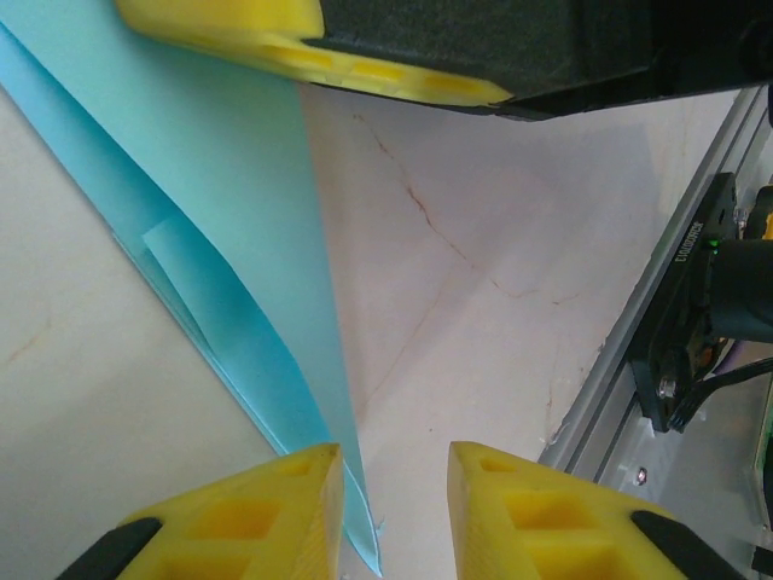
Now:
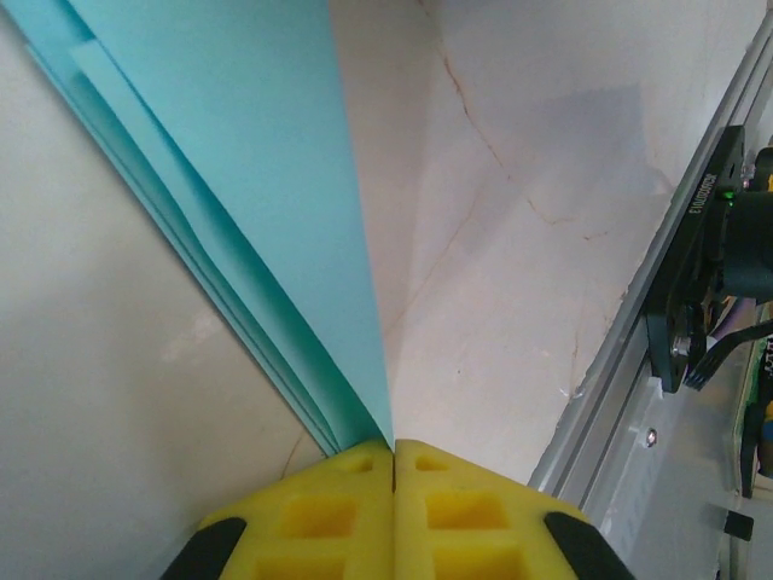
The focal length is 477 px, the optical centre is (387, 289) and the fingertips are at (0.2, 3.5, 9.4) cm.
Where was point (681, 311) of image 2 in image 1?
[667, 355]
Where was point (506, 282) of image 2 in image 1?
[474, 351]
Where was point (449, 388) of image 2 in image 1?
[421, 444]
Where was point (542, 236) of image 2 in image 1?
[509, 308]
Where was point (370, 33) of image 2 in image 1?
[344, 184]
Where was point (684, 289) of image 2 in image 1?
[669, 334]
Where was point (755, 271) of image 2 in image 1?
[739, 314]
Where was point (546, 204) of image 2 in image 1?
[510, 282]
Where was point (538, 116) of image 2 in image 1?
[498, 212]
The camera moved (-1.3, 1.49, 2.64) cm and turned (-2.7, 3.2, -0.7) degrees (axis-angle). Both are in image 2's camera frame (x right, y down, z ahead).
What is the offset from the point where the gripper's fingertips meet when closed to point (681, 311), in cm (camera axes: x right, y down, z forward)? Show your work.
In image 1: (667, 355)
Lens distortion: small
With the camera's turn undone = (667, 355) rotated by (2.7, -3.2, 0.7) degrees = (630, 334)
Parallax in x = 630 - 681 = -51 px
Pixels from centre = 630 - 387 = 243 px
Depth = (focal length * move right - pixels from centre * move ahead) / parallax = (477 * (-1.3) - 243 * 2.64) / (-51) = (-620.1 - 641.52) / (-51) = -1261.62 / (-51) = 24.7 cm
Right of the camera: about 15.5 cm
Down from the camera: about 1.1 cm
From the fingertips = (right, down, depth) - fingertips = (15.5, 1.1, 24.7) - (0.2, 3.5, 9.4) = (15.3, -2.4, 15.3) cm
Between the fingers? no
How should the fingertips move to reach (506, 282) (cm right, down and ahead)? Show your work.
In image 1: (474, 351)
Lens distortion: small
With the camera's turn undone = (474, 351) rotated by (2.7, -3.2, 0.7) degrees = (446, 329)
Parallax in x = 446 - 506 = -60 px
Pixels from centre = 446 - 387 = 59 px
Depth = (focal length * move right - pixels from centre * move ahead) / parallax = (477 * (-1.3) - 59 * 2.64) / (-60) = (-620.1 - 155.76) / (-60) = -775.86 / (-60) = 12.9 cm
Right of the camera = (x - centre x) * depth / focal length = (506 - 387) * 12.9 / 477 = 3.2 cm
Down from the camera = (y - centre y) * depth / focal length = (282 - 289) * 12.9 / 477 = -0.2 cm
From the fingertips = (right, down, depth) - fingertips = (3.2, -0.2, 12.9) - (0.2, 3.5, 9.4) = (3.0, -3.7, 3.5) cm
Between the fingers? no
